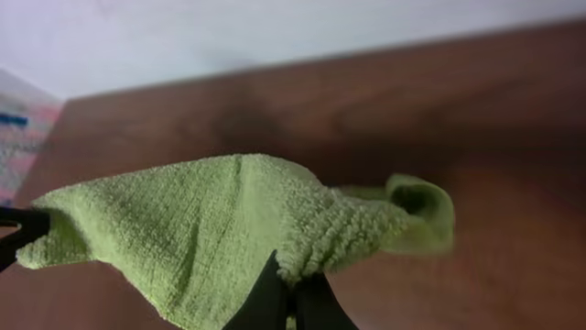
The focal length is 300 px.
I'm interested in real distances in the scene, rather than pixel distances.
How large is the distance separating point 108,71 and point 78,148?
0.625 ft

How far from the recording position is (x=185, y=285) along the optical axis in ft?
0.588

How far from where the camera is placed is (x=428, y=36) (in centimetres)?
34.9

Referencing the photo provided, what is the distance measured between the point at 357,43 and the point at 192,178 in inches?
11.47

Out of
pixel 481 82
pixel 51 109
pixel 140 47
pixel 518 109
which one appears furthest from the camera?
pixel 51 109

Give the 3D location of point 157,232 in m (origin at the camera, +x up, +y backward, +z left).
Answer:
(-0.045, -0.196, 0.088)

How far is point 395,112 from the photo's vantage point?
0.333m

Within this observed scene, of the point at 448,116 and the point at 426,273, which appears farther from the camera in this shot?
the point at 448,116

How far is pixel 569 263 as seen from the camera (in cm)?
21.8

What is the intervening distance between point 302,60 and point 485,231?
1.037ft

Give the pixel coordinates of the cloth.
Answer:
(211, 220)

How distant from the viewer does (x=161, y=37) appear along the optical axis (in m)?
0.502

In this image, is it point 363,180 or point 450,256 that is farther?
point 363,180

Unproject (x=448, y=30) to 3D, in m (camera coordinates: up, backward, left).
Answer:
(0.153, -0.338, -0.181)

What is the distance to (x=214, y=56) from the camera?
500 millimetres

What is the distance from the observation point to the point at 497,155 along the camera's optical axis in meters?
0.267

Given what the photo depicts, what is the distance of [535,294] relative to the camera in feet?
0.722

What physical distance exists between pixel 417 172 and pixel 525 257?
108 millimetres
